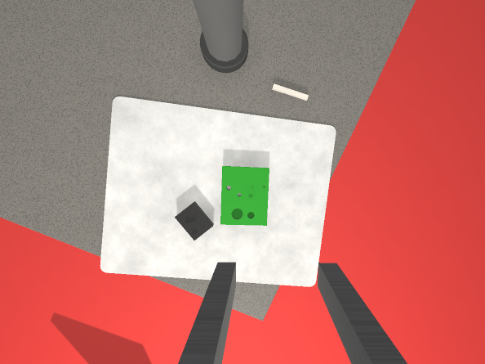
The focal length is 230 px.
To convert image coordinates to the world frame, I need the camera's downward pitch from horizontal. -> 86 degrees.
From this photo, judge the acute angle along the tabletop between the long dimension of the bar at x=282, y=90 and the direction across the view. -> 16 degrees.
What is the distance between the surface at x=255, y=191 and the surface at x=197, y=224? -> 5 in.
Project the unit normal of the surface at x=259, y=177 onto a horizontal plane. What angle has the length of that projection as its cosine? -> 90 degrees.
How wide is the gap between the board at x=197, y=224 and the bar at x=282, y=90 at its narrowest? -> 11 in.
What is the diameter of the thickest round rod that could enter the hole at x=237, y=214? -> 1 in.
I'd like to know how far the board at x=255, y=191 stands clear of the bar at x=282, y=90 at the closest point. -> 6 in.
